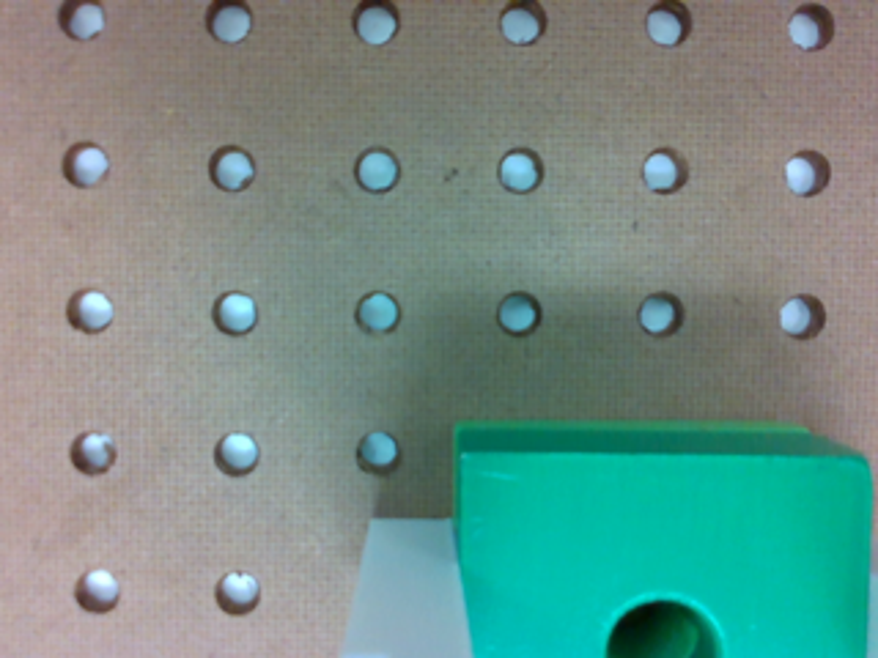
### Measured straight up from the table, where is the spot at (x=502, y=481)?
about 3.3cm

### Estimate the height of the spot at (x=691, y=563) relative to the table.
about 3.6cm

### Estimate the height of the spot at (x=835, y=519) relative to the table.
about 3.6cm

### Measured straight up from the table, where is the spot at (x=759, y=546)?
about 3.6cm

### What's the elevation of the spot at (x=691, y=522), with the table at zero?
about 3.5cm

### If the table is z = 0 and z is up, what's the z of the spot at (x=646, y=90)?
about 0.0cm

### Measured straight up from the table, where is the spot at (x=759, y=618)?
about 3.6cm

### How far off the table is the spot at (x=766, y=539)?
about 3.6cm

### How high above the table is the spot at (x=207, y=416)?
about 0.0cm

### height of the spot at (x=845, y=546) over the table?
about 3.6cm

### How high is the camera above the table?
about 15.1cm

